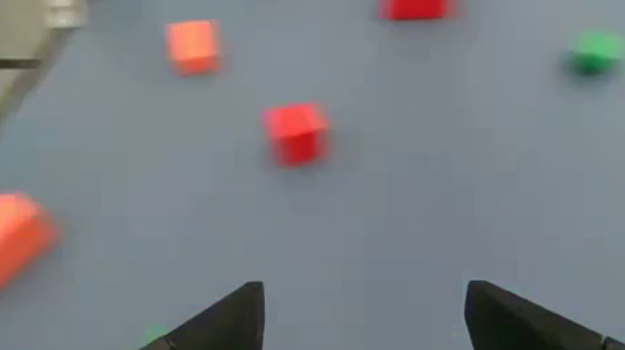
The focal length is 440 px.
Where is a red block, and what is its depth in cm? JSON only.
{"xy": [295, 120], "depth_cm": 29.2}
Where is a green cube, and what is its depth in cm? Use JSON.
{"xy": [601, 49], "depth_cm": 34.3}
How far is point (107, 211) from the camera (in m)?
0.289
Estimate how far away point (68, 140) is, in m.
0.331
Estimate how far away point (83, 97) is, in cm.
36.2
